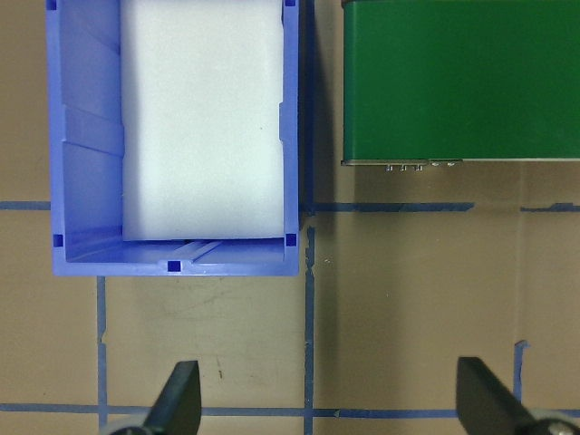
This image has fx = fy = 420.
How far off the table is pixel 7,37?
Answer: Its height is 0.0cm.
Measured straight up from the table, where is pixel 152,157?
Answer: Its height is 3.2cm.
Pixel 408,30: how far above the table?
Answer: Its height is 7.0cm.
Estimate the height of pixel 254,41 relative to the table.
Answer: It's 2.9cm up.
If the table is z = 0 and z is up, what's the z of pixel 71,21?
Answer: It's 11.9cm up.
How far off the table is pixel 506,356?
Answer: It's 0.0cm up.
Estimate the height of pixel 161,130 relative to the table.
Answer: It's 3.1cm up.
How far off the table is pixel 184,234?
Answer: It's 3.4cm up.
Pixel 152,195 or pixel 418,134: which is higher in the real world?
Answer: It's pixel 418,134.
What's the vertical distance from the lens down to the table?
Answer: It's 47.4cm up.
